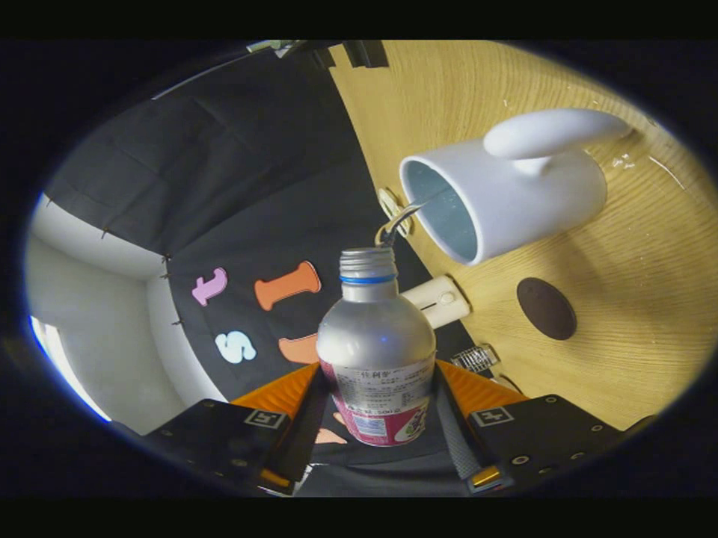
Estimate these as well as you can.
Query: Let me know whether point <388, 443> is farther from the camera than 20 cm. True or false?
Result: false
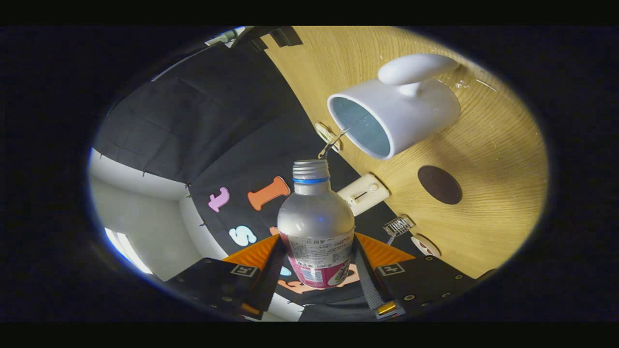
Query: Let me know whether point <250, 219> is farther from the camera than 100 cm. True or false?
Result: false
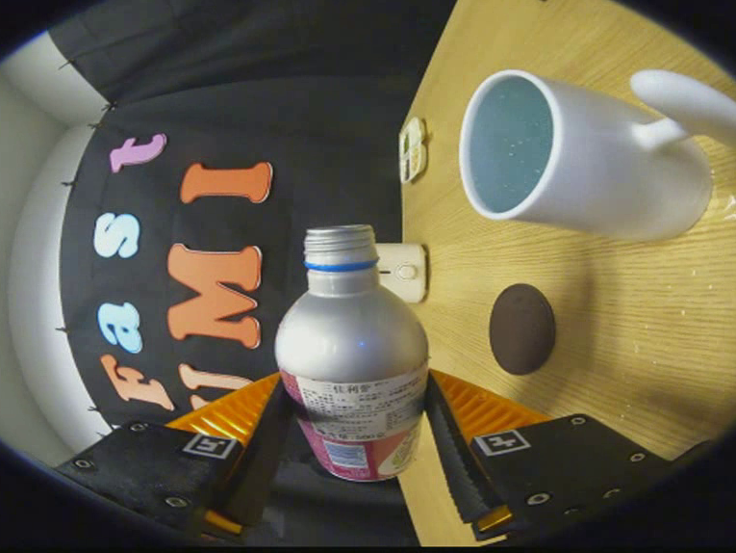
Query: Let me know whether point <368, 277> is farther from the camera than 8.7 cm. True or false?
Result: true
